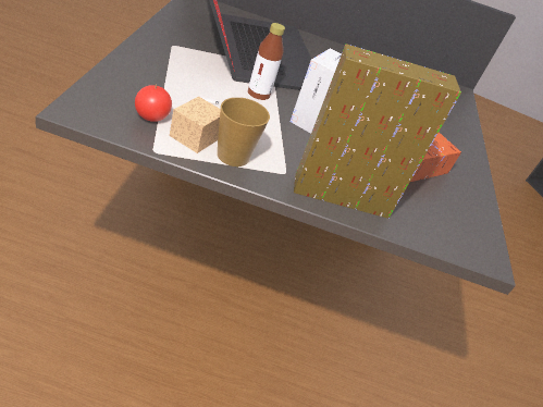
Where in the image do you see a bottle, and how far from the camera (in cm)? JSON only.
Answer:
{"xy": [267, 63], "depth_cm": 111.0}

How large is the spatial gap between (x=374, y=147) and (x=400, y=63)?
0.472 feet

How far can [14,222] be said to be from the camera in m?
1.621

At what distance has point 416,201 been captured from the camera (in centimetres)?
104.0

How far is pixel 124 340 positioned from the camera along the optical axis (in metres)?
1.434

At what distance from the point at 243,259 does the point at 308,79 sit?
0.850 metres

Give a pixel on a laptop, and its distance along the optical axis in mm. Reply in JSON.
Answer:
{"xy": [249, 40], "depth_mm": 1352}

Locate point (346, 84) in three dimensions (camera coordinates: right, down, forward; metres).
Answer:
(0.118, -0.187, 0.804)

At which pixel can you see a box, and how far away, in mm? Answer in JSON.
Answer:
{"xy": [196, 124], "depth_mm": 932}

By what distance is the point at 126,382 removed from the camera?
135.0 centimetres

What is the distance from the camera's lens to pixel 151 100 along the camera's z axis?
3.140ft

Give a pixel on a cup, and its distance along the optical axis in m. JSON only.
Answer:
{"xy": [238, 135], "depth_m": 0.908}

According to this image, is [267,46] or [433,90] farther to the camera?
[267,46]

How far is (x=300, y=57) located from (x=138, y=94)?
54.6 cm

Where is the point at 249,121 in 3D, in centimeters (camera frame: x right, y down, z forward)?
(-4.1, -15.7, 97.7)

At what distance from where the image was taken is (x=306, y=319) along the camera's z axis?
1652mm

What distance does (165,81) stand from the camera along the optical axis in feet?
3.689

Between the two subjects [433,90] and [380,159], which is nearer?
[433,90]

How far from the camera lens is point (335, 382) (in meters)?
1.516

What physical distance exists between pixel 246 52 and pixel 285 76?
127mm
